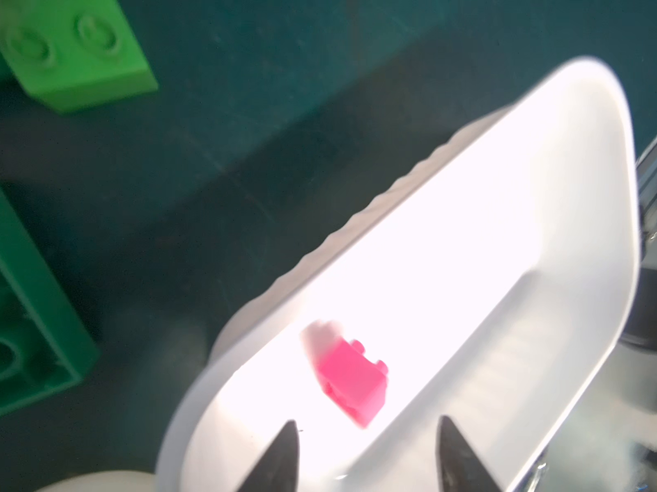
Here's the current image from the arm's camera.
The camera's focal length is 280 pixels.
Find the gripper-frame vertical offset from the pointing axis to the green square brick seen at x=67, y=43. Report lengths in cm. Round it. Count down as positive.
-10
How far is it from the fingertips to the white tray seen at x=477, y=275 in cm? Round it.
13
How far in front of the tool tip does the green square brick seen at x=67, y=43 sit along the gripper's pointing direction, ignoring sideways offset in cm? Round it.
3
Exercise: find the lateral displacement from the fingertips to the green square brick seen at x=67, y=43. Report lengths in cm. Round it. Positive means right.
-8
